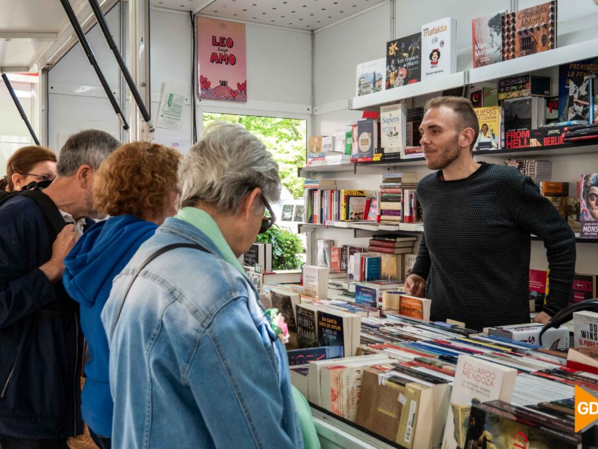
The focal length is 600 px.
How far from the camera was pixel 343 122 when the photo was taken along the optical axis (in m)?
6.66

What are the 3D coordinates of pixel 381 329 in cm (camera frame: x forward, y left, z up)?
(218, -30, -38)

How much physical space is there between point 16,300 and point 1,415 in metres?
0.38

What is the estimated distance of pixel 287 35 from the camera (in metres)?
7.11

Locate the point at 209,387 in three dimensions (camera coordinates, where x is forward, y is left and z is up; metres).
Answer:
(1.04, 0.15, -0.28)

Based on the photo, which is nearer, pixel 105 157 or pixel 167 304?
pixel 167 304

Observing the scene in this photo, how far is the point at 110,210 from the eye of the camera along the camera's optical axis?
71.2 inches

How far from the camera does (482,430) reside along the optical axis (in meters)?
1.17

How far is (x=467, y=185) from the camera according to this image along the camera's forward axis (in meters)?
2.80

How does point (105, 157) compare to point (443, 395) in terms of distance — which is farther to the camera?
point (105, 157)

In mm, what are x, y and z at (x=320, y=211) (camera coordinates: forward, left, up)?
(6128, -217, 135)

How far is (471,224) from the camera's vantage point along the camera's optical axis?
2721mm

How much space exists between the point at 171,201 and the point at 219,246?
2.32ft

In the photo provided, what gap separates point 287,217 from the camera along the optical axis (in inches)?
275

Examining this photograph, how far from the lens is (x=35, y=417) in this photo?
1924 mm

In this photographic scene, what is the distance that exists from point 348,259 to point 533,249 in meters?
2.19

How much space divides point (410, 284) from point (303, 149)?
4840 mm

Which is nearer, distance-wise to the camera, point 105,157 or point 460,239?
point 105,157

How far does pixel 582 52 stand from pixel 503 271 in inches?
65.6

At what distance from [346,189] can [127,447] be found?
5.25 meters

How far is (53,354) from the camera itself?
1957 millimetres

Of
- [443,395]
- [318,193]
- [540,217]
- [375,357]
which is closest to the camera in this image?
[443,395]

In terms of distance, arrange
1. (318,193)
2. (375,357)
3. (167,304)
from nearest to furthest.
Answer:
(167,304), (375,357), (318,193)
